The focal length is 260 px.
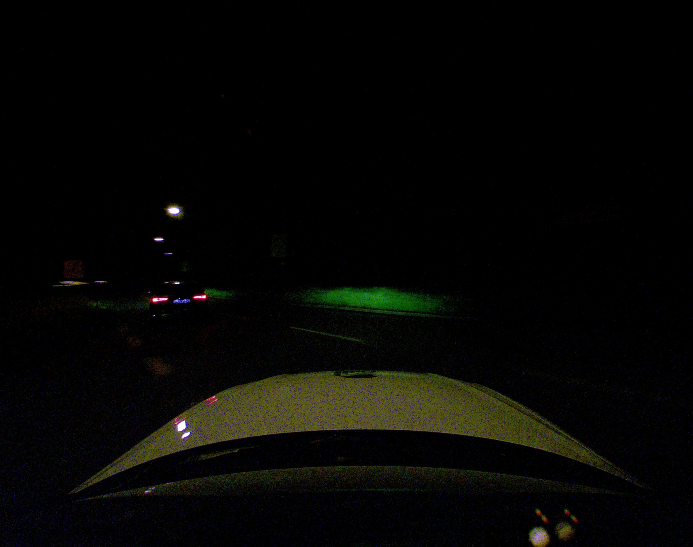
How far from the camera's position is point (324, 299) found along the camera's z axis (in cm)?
1293

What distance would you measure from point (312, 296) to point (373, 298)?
441 cm

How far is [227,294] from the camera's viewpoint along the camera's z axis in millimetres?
21990

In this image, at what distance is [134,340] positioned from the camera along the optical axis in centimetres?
693

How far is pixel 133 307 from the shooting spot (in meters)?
17.6

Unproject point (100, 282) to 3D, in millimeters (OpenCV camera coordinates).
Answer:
(-71708, 2964, 74022)

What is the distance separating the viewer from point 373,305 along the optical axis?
10726 mm

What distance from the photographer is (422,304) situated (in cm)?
919

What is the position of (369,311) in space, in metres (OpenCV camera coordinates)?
(0.76, 1.57, 10.57)

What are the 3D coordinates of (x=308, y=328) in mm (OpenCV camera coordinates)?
(-1280, 1662, 7707)

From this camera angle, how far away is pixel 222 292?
78.7 ft

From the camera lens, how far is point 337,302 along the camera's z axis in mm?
12259

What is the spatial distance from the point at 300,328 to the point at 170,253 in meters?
66.1

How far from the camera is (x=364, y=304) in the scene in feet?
36.3
